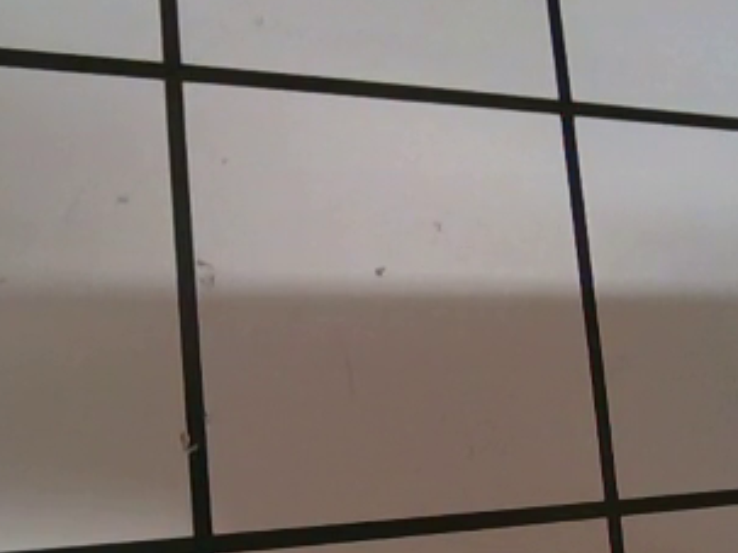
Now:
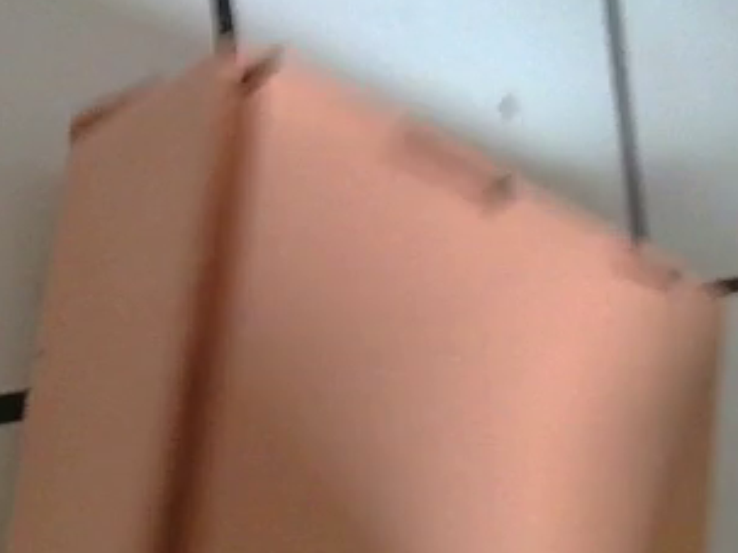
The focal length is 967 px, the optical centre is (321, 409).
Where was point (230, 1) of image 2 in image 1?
[590, 275]
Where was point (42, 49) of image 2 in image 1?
[480, 311]
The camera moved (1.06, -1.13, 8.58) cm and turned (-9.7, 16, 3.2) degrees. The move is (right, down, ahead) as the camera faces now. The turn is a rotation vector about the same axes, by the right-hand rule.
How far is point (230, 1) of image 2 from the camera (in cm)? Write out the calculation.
Match in image 1: (590, 275)
Lens distortion: small
With the camera's turn undone = (590, 275) rotated by (9.7, -16, -3.2) degrees = (305, 102)
Disparity in y = 102 - 1 = 101 px
Pixels from centre = 102 - 409 = -307 px
Depth = (focal length * move down - pixels from centre * move ahead) / disparity = (967 * (-1.13) - (-307) * 8.58) / 101 = (-1092.71 - (-2634.06)) / 101 = 1541.35 / 101 = 15.3 cm
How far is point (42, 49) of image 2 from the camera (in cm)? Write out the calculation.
Match in image 1: (480, 311)
Lens distortion: small
With the camera's turn undone = (480, 311) rotated by (9.7, -16, -3.2) degrees = (198, 140)
Disparity in x = 198 - 42 = 156 px
Pixels from centre = 198 - 321 = -123 px
Depth = (focal length * move right - pixels from centre * move ahead) / disparity = (967 * 1.06 - (-123) * 8.58) / 156 = (1025.02 - (-1055.34)) / 156 = 2080.36 / 156 = 13.3 cm
